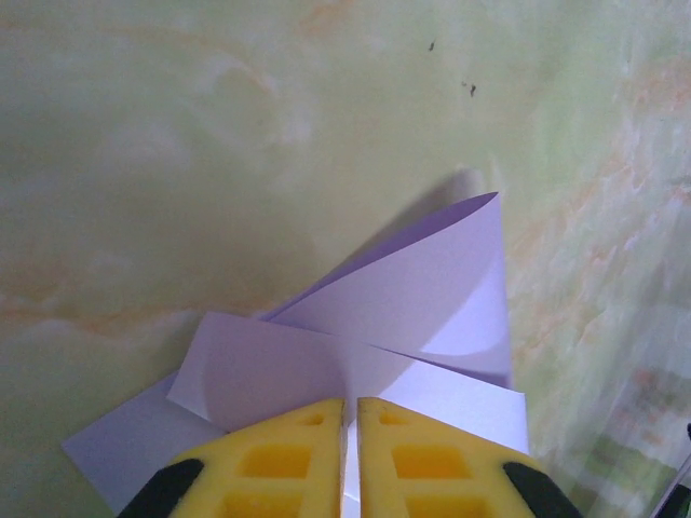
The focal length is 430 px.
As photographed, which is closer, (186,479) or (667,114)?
(186,479)

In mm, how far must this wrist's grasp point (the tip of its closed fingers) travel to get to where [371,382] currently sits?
5

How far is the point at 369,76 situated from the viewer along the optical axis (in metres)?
0.081

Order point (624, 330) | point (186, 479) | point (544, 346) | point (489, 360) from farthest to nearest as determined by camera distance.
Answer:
point (624, 330) > point (544, 346) > point (489, 360) > point (186, 479)

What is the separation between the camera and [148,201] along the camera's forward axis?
0.061m

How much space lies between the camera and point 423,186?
3.80 inches

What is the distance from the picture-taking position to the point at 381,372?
9.6 centimetres

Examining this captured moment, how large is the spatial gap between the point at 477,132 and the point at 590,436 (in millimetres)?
182

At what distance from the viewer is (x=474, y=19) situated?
96mm

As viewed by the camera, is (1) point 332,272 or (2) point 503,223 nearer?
(1) point 332,272

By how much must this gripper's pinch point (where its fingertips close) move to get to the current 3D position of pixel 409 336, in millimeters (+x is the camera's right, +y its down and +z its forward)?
(14, -12, 4)

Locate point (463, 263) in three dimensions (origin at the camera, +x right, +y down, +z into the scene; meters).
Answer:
(0.029, 0.001, 0.105)

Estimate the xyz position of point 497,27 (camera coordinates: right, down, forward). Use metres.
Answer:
(0.037, -0.056, 0.101)

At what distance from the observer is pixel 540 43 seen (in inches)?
4.49

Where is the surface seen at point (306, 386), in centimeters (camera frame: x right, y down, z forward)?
(-0.8, 2.6, 8.5)

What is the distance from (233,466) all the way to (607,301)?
180 millimetres

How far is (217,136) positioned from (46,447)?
0.051m

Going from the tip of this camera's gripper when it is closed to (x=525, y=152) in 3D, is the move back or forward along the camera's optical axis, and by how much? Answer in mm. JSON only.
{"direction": "forward", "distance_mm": 25}

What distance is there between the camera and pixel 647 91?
165 mm

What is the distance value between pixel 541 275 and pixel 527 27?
2.98 inches

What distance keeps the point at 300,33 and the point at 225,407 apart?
0.216 ft

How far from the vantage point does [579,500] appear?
0.717 feet

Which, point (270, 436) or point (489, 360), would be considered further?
point (489, 360)

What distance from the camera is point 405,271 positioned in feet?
0.311

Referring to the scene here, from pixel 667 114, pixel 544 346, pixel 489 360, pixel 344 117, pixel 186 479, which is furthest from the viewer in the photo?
pixel 667 114

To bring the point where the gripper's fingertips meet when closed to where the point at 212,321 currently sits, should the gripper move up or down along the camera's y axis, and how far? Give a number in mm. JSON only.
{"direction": "up", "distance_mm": 19}
